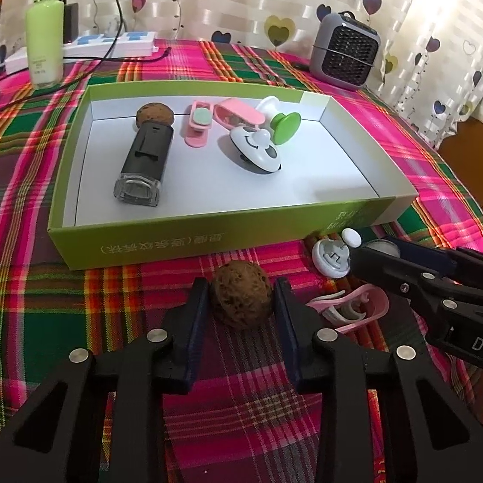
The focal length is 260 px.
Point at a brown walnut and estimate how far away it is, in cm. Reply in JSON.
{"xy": [241, 303], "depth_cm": 10.4}
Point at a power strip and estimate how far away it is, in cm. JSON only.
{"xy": [133, 46], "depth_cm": 30.1}
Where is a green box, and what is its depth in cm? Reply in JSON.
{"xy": [198, 235], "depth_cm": 12.3}
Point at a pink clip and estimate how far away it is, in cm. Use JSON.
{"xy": [351, 308], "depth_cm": 12.6}
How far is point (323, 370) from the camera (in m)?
0.066
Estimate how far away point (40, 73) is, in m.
0.205
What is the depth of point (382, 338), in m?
0.131
